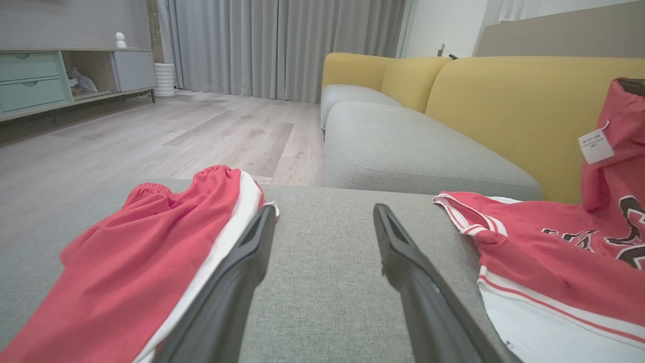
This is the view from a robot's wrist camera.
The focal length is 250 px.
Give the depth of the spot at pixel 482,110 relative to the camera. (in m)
Somewhere near 0.992 m.
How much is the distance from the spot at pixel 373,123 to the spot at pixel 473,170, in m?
I get 0.407 m.
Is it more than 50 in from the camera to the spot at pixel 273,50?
yes
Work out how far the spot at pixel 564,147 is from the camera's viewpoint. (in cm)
About 63.8 cm from the camera.
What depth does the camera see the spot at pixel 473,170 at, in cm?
The depth is 62.9 cm.
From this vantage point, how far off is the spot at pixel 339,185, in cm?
I'd estimate 66.0 cm.
